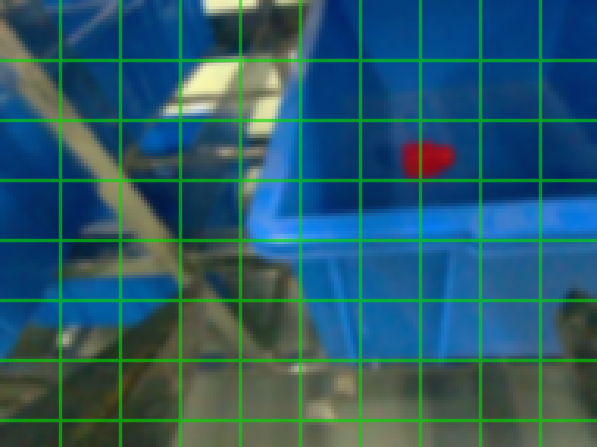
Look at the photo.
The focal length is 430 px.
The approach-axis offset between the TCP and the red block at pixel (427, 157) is 38.6cm.
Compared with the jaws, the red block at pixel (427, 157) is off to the right.
